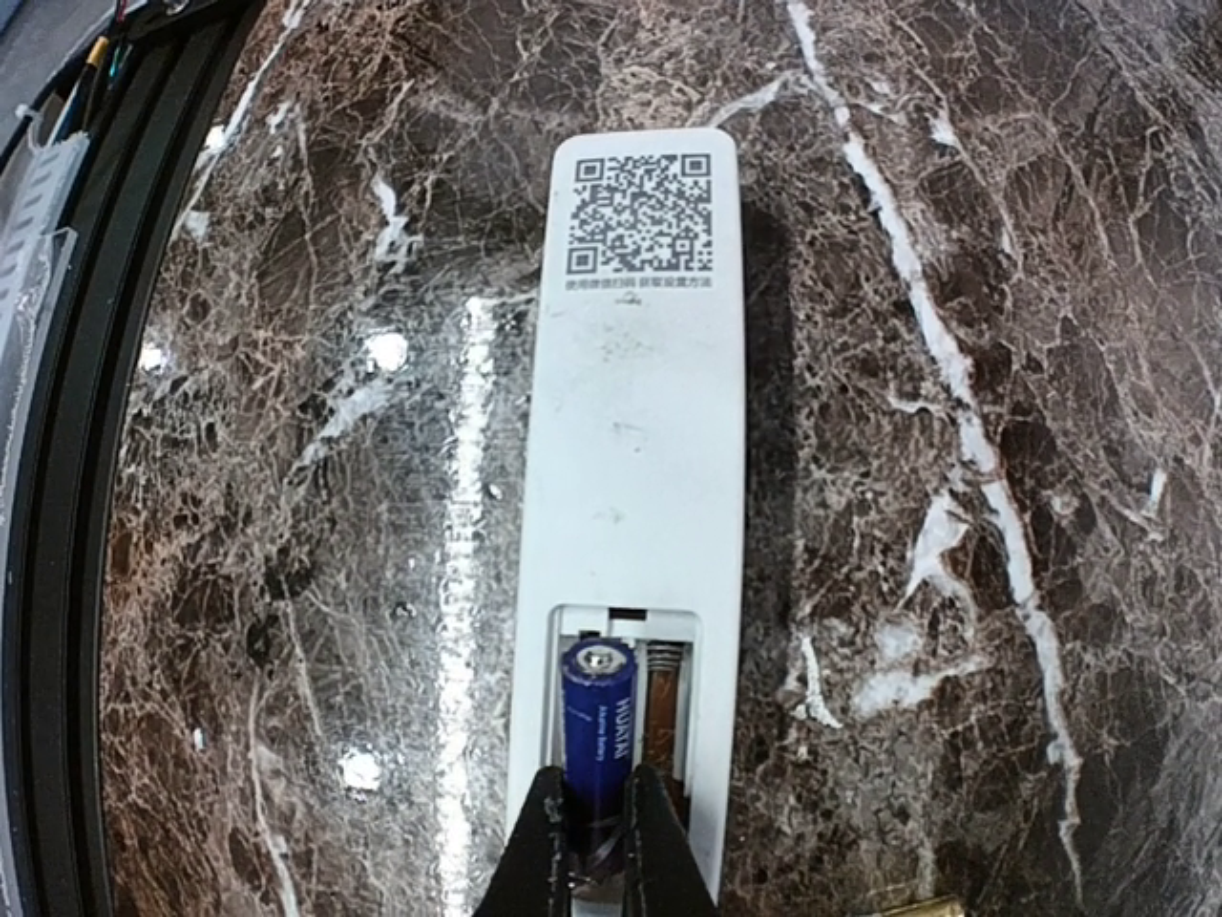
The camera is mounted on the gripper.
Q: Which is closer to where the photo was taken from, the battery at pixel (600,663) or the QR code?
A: battery
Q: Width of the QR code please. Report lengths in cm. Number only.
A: 2.5
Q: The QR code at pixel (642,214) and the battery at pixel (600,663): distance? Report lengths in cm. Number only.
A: 7.7
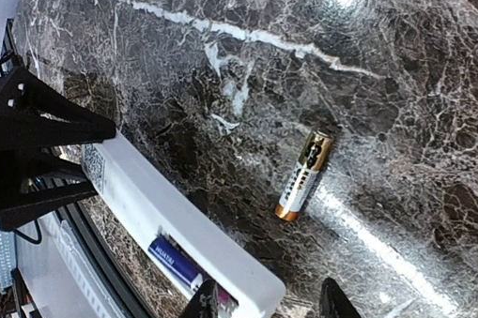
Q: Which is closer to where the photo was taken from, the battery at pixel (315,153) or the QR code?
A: battery
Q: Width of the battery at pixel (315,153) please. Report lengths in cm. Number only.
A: 1.0
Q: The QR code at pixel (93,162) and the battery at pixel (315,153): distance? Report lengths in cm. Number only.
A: 12.8
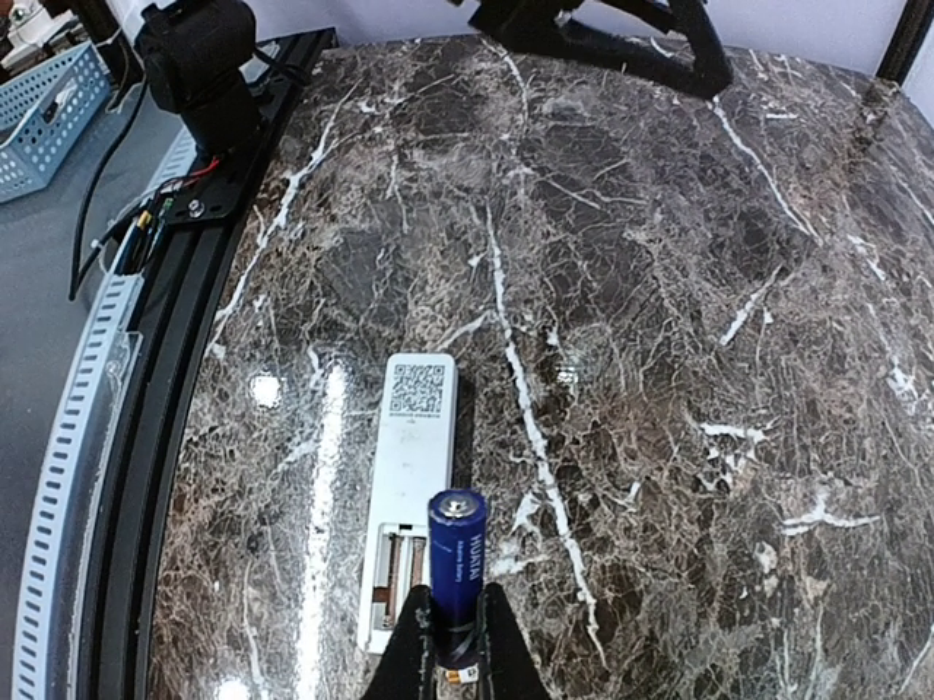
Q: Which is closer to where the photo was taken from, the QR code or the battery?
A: battery
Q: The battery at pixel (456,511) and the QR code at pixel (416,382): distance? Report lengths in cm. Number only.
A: 17.1
